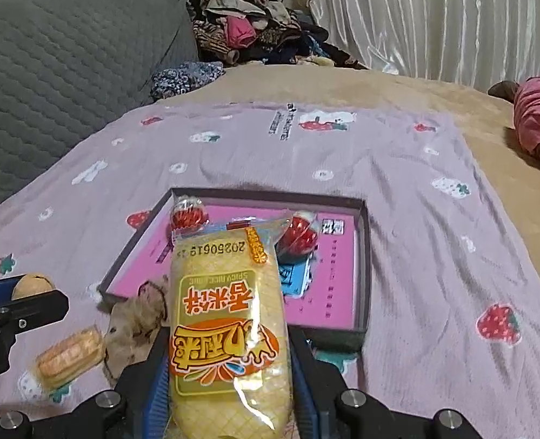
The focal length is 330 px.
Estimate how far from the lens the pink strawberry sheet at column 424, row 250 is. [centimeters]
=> 42 cm
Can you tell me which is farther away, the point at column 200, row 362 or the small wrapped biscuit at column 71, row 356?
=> the small wrapped biscuit at column 71, row 356
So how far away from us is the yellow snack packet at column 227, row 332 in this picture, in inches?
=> 4 in
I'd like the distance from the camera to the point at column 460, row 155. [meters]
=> 0.64 m
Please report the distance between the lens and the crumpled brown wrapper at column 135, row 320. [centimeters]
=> 30 cm
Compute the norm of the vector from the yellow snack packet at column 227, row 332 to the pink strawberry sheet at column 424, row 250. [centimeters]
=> 39 cm
